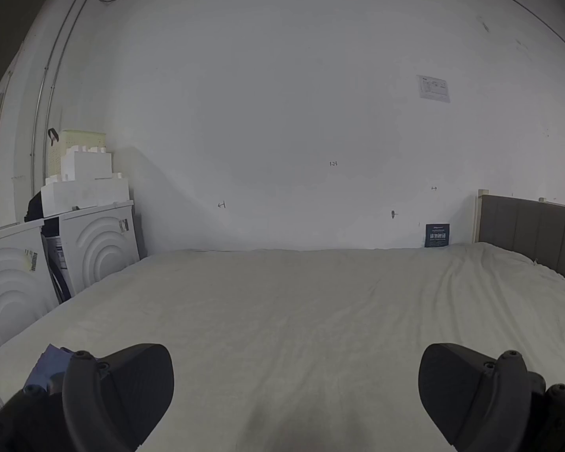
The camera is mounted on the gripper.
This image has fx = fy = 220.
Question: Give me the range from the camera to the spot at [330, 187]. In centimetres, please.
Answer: 119.6 centimetres

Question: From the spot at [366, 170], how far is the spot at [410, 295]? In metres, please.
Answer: 0.780 metres

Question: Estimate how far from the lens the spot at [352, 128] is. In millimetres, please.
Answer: 1131 millimetres

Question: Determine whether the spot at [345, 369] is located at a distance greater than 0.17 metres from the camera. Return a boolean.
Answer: true

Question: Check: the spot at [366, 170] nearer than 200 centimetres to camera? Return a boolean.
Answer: true

